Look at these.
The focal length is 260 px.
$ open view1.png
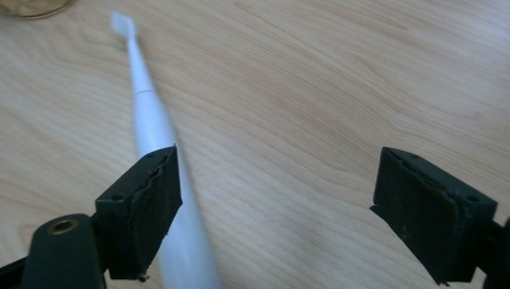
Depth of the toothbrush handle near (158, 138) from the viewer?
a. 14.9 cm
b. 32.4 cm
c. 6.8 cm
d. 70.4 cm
a. 14.9 cm
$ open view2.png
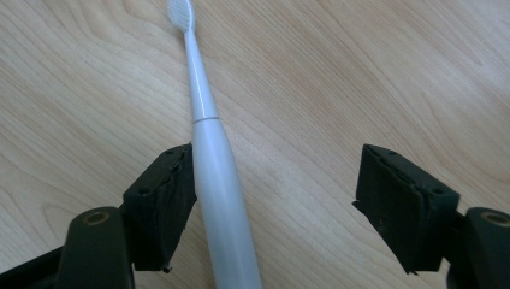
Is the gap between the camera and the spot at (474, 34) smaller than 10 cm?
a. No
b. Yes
a. No
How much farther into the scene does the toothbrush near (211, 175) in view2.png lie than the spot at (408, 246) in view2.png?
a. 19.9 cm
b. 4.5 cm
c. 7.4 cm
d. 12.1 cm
c. 7.4 cm
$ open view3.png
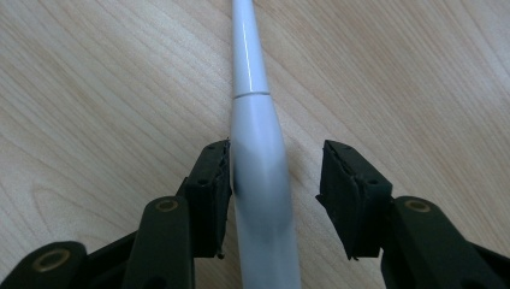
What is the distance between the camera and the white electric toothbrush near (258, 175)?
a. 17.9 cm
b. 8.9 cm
b. 8.9 cm
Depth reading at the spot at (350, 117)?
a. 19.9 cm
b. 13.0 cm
b. 13.0 cm
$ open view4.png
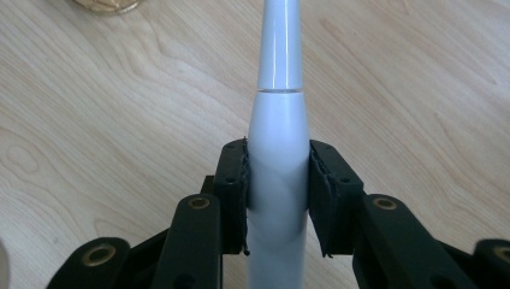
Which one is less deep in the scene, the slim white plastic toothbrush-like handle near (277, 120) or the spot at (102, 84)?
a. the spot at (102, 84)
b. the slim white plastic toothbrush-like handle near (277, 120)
b. the slim white plastic toothbrush-like handle near (277, 120)
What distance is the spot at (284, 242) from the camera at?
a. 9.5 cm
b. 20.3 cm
a. 9.5 cm
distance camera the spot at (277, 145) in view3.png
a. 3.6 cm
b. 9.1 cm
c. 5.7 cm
b. 9.1 cm
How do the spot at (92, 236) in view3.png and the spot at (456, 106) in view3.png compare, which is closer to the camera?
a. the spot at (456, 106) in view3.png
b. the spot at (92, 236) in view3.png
b. the spot at (92, 236) in view3.png
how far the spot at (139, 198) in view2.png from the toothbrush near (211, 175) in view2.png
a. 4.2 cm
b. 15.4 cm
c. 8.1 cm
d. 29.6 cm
c. 8.1 cm
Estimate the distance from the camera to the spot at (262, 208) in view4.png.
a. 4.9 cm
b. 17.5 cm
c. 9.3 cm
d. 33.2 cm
c. 9.3 cm
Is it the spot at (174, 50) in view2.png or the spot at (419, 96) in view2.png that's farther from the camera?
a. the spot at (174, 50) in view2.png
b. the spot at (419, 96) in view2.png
b. the spot at (419, 96) in view2.png
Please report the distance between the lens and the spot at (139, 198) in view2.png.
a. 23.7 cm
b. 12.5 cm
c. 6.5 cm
c. 6.5 cm
